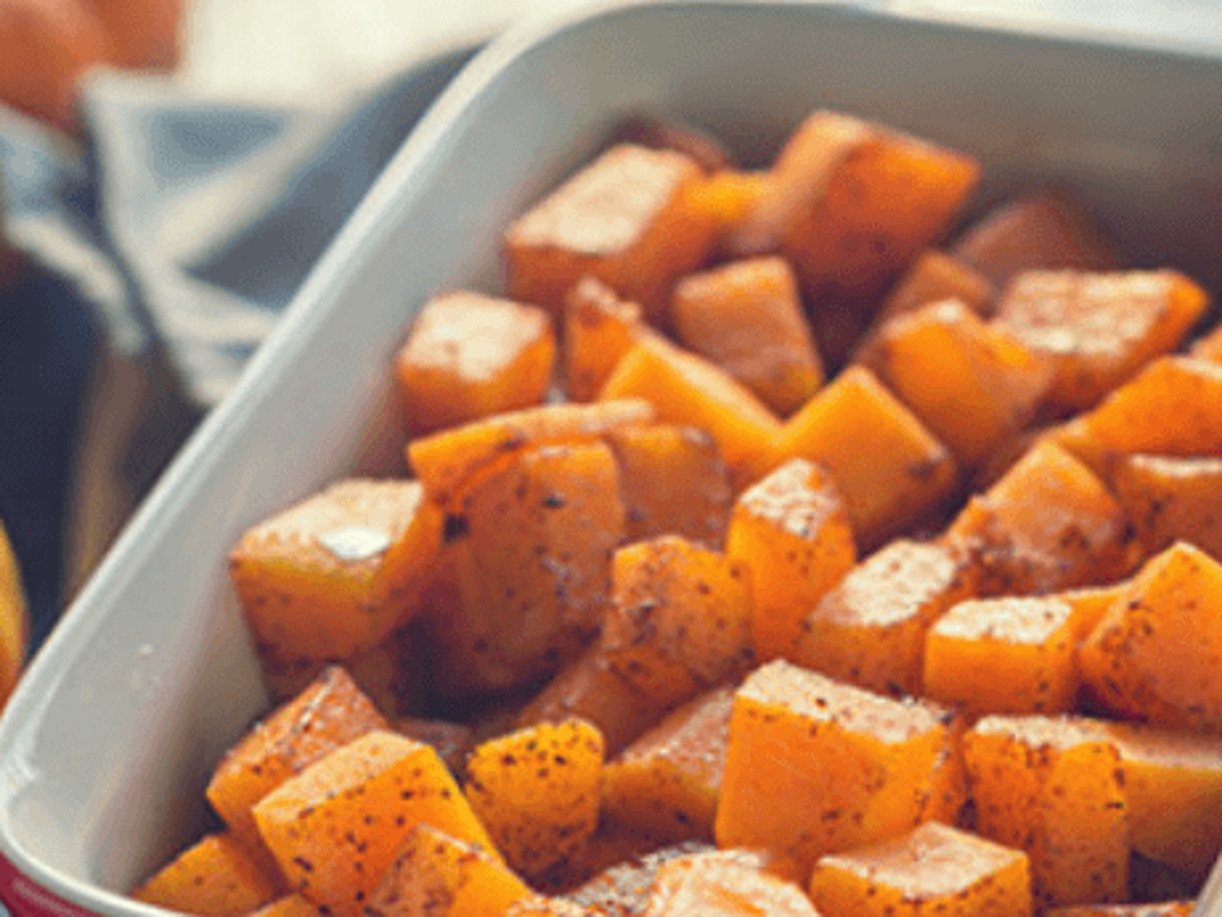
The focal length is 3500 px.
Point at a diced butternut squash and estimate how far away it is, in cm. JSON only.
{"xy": [526, 568], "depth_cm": 45.2}
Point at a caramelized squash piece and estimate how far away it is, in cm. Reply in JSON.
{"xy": [823, 764], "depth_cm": 40.3}
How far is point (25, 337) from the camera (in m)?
0.617
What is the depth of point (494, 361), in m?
0.476
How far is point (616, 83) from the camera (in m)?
0.551
